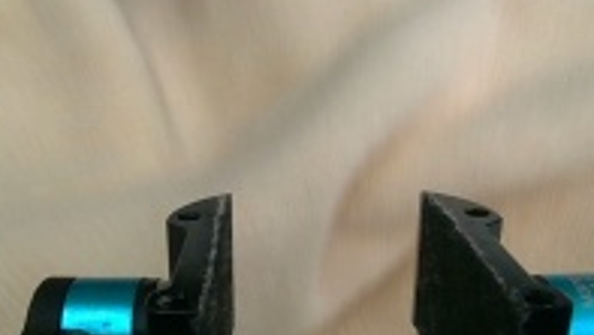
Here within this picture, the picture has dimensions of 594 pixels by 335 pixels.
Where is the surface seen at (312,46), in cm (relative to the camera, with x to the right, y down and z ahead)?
(0.7, -6.1, 34.6)

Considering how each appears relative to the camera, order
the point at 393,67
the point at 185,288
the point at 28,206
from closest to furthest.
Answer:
the point at 185,288 < the point at 28,206 < the point at 393,67

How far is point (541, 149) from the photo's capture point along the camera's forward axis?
0.716ft

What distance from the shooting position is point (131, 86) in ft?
0.72

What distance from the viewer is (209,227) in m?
0.09

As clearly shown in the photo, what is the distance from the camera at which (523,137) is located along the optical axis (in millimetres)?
219

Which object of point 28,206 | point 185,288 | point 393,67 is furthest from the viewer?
point 393,67

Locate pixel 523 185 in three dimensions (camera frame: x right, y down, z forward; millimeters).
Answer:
(72, 6, 214)

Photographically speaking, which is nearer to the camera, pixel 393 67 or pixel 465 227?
pixel 465 227

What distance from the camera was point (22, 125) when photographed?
0.21m

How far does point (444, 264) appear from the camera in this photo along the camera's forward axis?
98 millimetres

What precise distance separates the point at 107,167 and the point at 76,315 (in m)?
0.14

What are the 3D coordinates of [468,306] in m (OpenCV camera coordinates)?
(0.023, 0.019, 0.088)

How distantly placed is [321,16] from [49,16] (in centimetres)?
16.1

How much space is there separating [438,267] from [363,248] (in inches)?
3.58

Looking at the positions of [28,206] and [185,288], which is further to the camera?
[28,206]

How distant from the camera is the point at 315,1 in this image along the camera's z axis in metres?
0.36

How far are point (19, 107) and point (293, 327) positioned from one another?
116mm

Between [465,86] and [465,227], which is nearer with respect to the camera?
[465,227]

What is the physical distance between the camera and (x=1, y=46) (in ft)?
0.75

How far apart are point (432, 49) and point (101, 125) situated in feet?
0.37

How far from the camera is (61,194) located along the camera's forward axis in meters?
0.20

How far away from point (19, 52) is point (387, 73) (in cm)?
12.6
